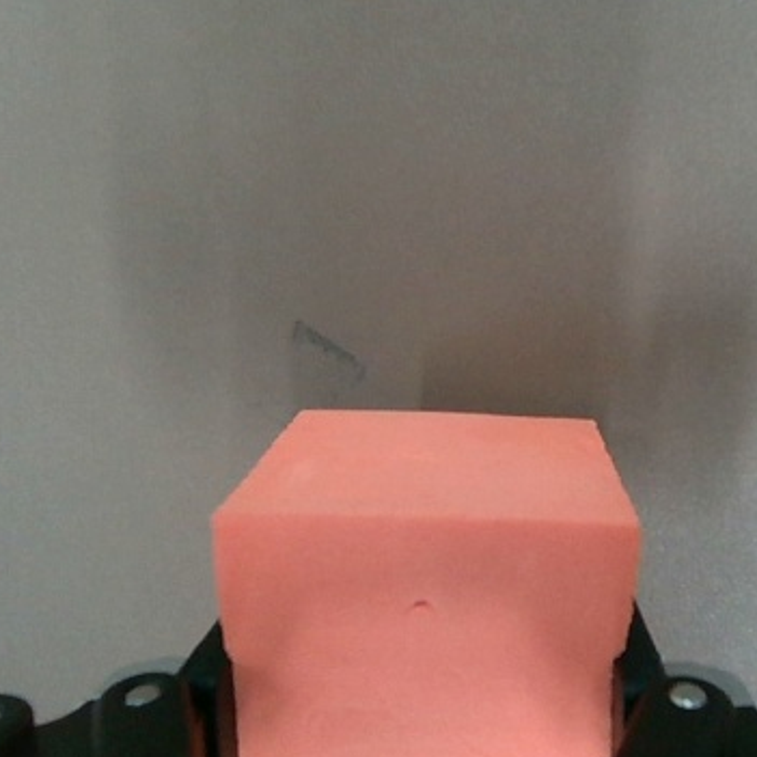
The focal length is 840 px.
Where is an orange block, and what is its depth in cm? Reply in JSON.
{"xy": [428, 570], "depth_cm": 11.9}
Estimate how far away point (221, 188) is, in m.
0.19
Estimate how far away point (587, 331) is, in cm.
18.2
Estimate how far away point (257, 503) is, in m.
0.12
